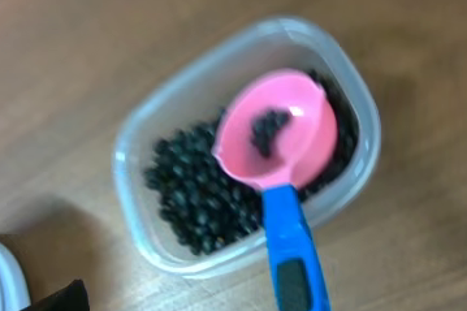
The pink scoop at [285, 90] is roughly 7.3 cm across.
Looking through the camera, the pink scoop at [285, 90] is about 26.9 cm away.
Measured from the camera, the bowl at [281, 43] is 25.2 cm away.
